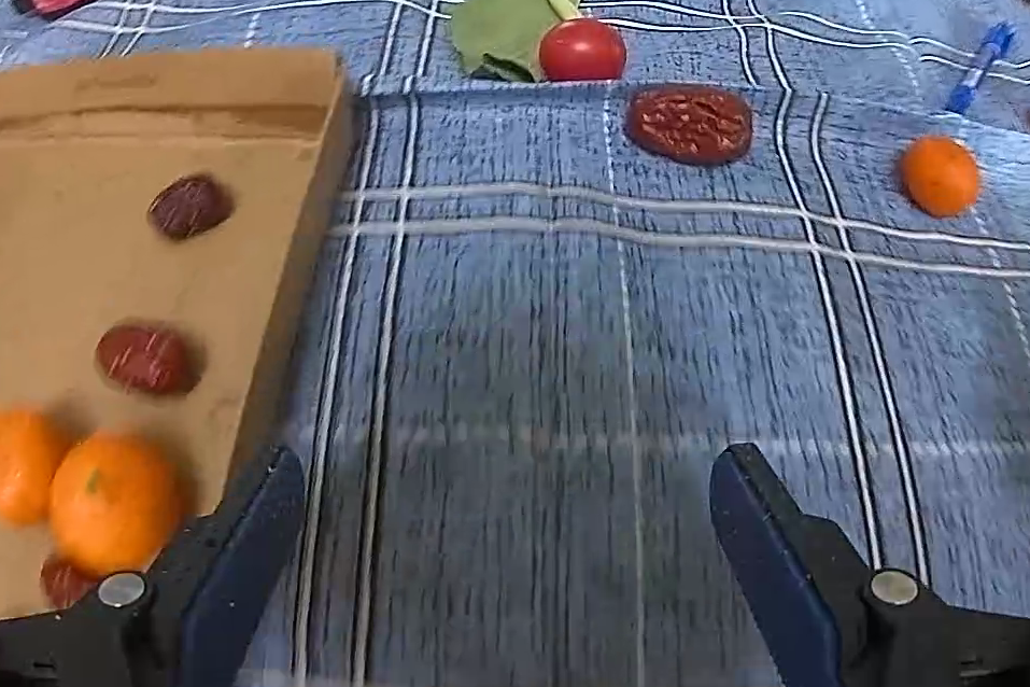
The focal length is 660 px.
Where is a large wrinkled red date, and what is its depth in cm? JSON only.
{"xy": [693, 124], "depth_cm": 21.8}
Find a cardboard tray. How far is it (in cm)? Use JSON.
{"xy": [41, 168], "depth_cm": 22.9}
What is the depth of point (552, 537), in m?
0.16
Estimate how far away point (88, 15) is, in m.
0.28
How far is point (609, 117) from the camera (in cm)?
24.3
